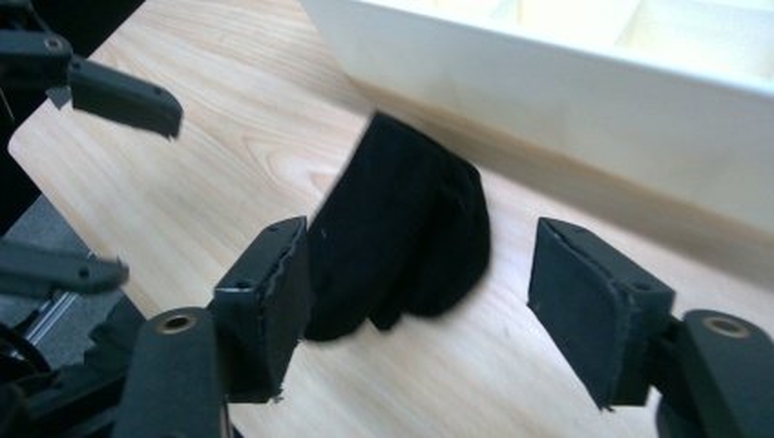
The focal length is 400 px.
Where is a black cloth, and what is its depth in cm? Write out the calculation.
Location: (398, 230)
Edges: (346, 335), (452, 154)
Apparent size = √((452 − 346)² + (335 − 154)²) = 210 px
Real size ≈ 10.5 cm
Depth = focal length × real size / apparent size = 400 × 10.5 / 210 = 20.0 cm
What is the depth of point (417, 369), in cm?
17.6
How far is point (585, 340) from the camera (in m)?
0.078
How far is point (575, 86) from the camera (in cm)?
14.7
